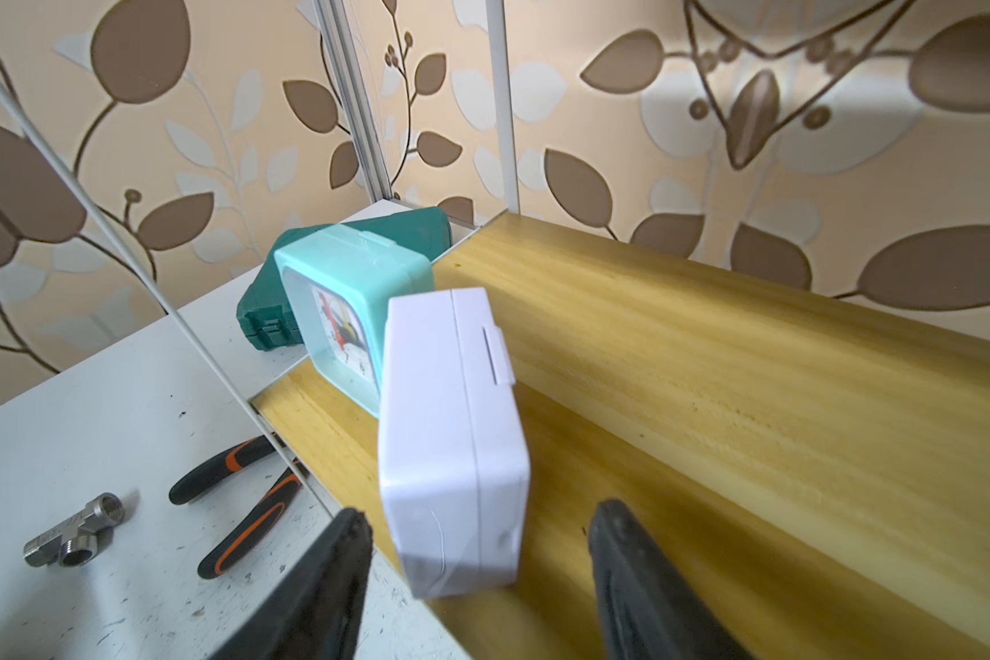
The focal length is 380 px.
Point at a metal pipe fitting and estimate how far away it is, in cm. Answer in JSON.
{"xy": [77, 530], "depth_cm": 29.5}
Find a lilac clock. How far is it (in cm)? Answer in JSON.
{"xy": [454, 439], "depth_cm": 8.4}
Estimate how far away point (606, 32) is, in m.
0.375
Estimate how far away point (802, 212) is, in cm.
34.8
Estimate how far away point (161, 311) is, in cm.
58.2
